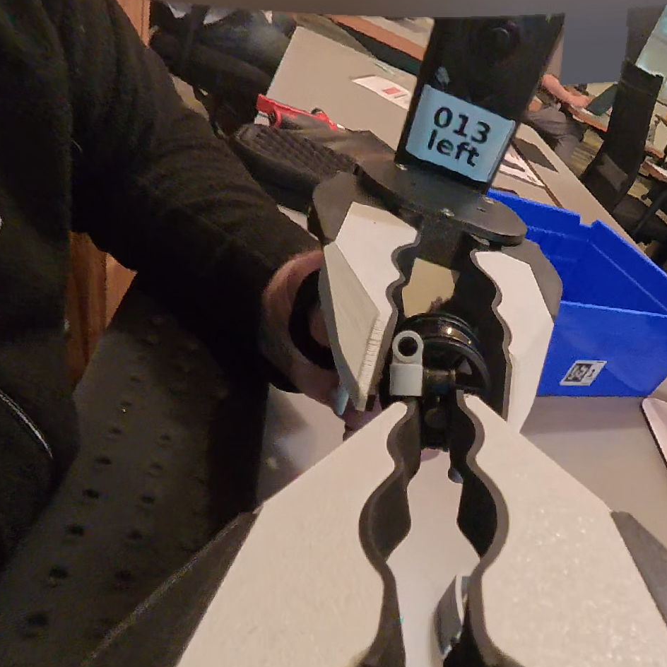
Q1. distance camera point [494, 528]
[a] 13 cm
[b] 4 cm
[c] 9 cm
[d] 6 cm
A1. [c] 9 cm

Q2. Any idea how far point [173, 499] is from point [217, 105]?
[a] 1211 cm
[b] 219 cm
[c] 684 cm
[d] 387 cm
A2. [b] 219 cm

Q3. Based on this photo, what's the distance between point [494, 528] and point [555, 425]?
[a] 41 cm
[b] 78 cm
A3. [a] 41 cm

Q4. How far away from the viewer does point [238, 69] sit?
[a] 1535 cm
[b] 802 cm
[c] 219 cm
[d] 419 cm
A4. [c] 219 cm

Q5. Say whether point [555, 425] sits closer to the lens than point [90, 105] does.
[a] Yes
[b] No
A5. [b] No

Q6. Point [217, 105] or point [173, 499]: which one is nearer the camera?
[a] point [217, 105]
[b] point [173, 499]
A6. [b] point [173, 499]

